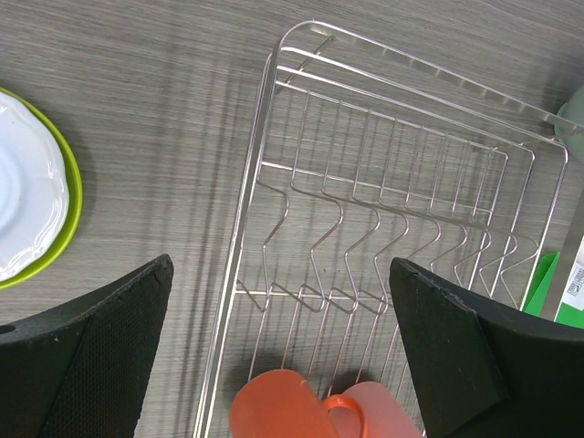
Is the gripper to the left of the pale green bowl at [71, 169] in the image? No
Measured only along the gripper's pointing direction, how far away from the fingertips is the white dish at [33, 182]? 0.102 m
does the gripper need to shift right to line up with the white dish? No
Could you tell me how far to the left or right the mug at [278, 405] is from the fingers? 0.008 m left
